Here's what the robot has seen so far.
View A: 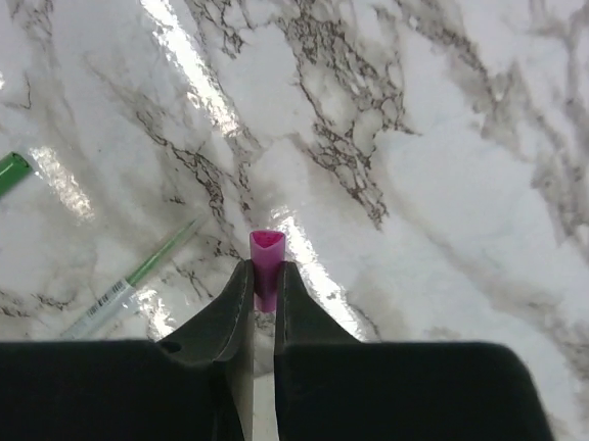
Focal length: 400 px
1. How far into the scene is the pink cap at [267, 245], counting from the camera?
~140 millimeters
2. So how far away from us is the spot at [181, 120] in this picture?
~204 millimeters
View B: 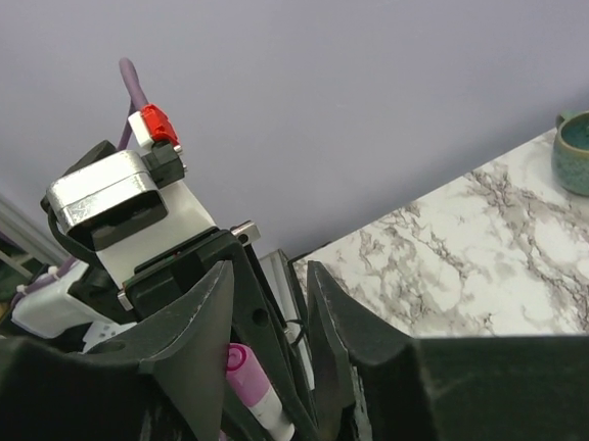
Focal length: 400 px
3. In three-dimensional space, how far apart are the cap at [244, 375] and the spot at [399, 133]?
~581 millimeters
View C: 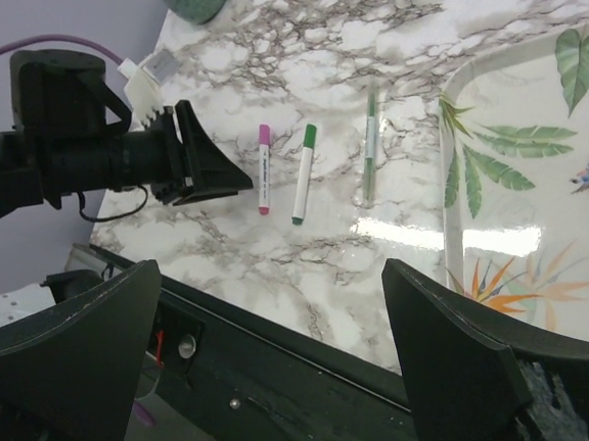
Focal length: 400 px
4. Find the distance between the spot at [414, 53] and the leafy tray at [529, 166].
~181 millimeters
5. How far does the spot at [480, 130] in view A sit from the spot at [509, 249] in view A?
~76 millimeters
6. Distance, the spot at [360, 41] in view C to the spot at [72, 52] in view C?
~316 millimeters
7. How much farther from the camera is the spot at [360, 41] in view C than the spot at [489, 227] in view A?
240 millimeters
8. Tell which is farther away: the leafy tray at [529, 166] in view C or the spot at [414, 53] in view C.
the spot at [414, 53] in view C
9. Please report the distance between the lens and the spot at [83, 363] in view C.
~93 millimeters
